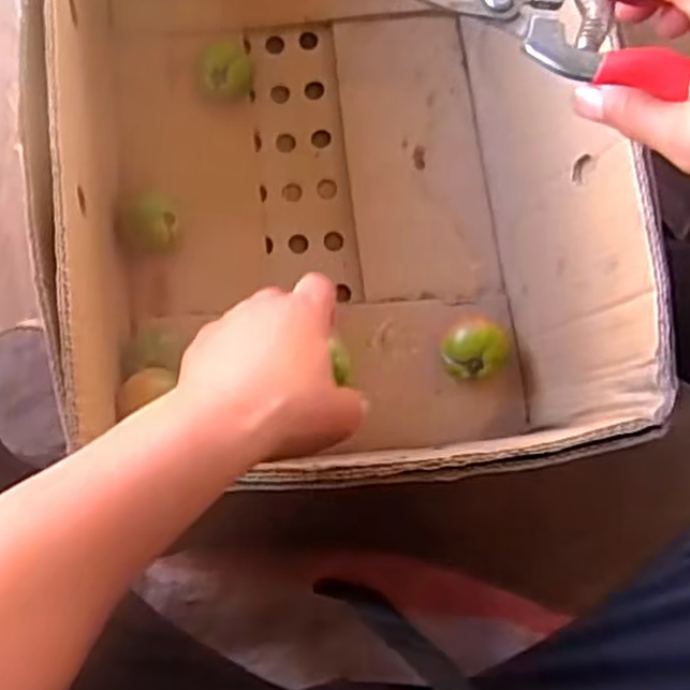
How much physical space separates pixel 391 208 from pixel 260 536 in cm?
30.0

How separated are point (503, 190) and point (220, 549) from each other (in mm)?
371

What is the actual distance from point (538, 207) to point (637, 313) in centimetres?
15.9

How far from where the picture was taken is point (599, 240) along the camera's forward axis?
0.568 m

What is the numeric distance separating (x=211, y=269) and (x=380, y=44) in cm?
25.2

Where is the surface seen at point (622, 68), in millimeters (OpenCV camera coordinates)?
(99, -100, 298)

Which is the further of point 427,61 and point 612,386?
point 427,61

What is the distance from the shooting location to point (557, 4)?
0.304m

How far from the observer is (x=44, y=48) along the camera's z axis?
1.542 feet

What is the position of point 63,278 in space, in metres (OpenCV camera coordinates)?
(-0.163, -0.038, 0.458)

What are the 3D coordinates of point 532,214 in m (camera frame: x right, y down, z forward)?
(0.146, -0.104, 0.655)

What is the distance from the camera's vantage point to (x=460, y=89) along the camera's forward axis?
28.36 inches

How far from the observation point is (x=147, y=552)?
0.305 metres

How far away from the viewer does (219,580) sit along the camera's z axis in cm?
57.5

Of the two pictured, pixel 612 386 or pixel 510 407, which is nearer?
pixel 612 386

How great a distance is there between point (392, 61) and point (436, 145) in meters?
0.087

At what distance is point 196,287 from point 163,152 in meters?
0.123

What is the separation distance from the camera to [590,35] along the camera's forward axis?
0.984 ft

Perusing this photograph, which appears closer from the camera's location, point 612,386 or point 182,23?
point 612,386

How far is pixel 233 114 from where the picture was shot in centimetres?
70.3

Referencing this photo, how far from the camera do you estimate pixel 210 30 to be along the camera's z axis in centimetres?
69.4
